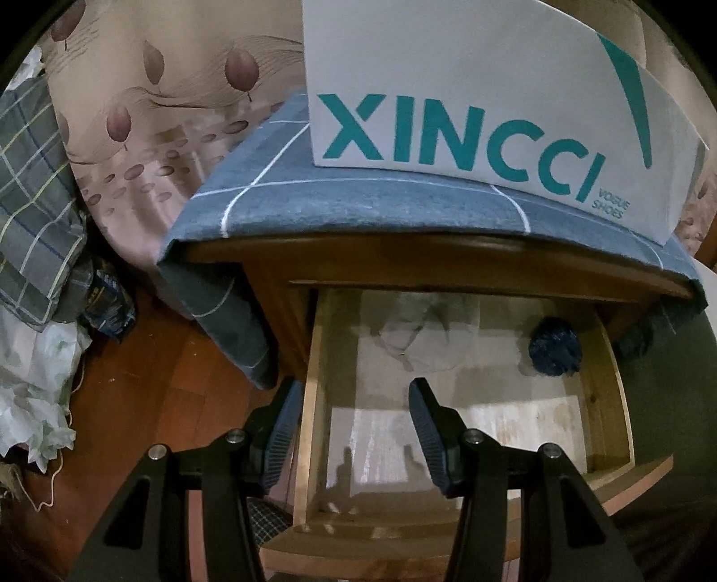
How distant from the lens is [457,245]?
0.12m

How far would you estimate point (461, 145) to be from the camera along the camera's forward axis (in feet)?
0.37

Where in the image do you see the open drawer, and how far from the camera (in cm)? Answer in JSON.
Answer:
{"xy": [313, 402], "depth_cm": 21.5}

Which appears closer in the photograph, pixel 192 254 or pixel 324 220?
pixel 324 220

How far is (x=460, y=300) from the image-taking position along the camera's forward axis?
29.6cm

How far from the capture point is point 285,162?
13.9cm

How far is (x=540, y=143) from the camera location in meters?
0.10

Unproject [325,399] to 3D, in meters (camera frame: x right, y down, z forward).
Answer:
(-0.029, 0.091, 0.265)

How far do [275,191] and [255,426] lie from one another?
9.4 centimetres

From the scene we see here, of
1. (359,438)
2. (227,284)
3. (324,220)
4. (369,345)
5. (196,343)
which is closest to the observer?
(324,220)

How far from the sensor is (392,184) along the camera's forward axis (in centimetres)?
10.8

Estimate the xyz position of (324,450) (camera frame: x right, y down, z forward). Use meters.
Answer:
(-0.029, 0.140, 0.246)

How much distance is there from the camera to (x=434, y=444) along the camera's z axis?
77 millimetres

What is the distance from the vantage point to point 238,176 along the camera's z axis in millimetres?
131

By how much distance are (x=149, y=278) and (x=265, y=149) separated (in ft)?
2.10

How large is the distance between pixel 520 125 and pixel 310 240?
0.393 ft

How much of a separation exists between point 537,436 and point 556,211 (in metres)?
0.27

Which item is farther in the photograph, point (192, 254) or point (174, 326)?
point (174, 326)
